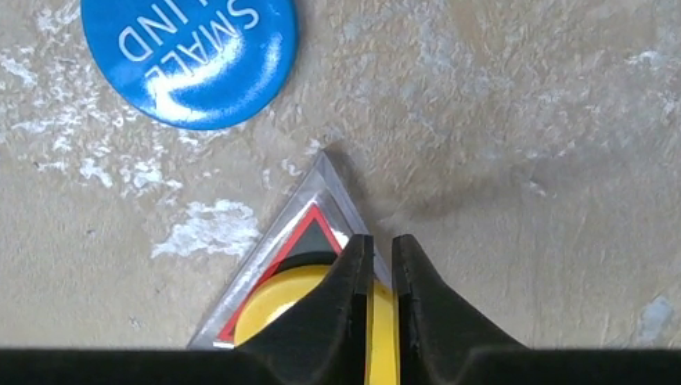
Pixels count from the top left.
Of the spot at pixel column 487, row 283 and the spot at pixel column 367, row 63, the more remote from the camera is the spot at pixel column 487, row 283.
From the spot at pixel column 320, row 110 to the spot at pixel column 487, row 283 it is 66 millimetres.
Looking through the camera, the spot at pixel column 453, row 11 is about 135 millimetres away.
